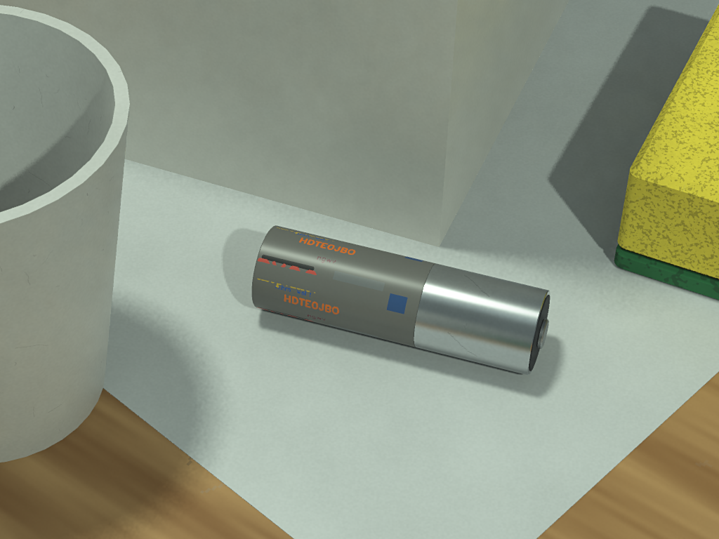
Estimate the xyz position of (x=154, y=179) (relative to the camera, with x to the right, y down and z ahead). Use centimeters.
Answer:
(-5.5, -2.4, 46.6)

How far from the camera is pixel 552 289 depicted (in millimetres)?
439

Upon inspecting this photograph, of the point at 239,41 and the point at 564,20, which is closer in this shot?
the point at 239,41

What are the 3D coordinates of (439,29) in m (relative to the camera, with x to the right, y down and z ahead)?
(0.019, -0.056, 0.403)

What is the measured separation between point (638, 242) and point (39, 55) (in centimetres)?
15.6

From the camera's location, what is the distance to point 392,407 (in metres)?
0.409

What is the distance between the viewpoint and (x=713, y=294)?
0.436m

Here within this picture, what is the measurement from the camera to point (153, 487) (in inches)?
15.36

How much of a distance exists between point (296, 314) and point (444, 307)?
38mm

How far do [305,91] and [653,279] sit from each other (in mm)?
101

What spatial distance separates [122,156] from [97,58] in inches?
1.00

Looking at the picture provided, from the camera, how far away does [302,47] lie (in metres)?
0.422

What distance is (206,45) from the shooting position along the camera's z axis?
1.422 ft

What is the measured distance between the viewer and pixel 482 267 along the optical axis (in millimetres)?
444

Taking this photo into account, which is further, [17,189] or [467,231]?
[467,231]

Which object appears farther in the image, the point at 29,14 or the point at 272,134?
the point at 272,134

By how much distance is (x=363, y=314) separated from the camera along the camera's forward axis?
1.355ft
